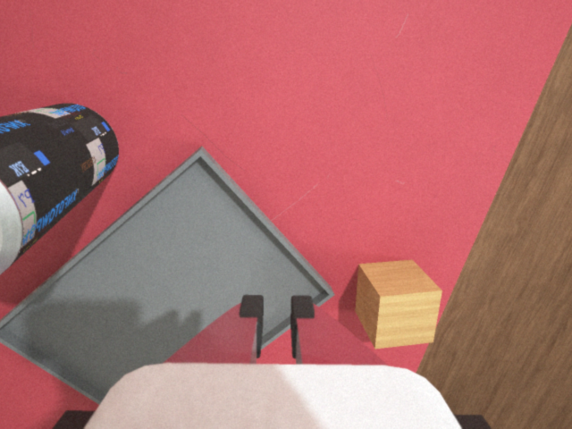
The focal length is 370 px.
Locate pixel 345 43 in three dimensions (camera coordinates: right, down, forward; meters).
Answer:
(0.039, -0.112, 0.243)

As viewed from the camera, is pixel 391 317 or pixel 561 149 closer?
pixel 391 317

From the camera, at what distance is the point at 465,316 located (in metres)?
1.170

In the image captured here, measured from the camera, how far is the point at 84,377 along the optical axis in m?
0.306

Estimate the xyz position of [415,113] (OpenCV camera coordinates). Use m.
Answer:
(0.093, -0.073, 0.268)

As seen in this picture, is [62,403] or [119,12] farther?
[62,403]

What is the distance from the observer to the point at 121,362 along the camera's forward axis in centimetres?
30.6

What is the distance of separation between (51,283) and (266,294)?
157mm

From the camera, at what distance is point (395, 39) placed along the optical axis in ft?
0.811

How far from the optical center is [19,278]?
0.269 m

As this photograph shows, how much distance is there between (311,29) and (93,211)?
7.58 inches

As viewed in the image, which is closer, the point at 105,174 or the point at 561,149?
the point at 105,174

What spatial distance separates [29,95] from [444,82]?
273mm

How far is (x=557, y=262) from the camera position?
3.751 ft

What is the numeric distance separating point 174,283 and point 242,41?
18.1 cm

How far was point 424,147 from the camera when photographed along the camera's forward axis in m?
0.278

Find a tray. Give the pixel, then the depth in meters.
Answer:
[159, 281], 0.284 meters

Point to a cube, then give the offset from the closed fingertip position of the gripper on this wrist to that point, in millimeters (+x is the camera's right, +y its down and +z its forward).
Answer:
[397,303], offset (84, 29, 133)

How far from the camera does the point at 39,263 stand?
0.878ft
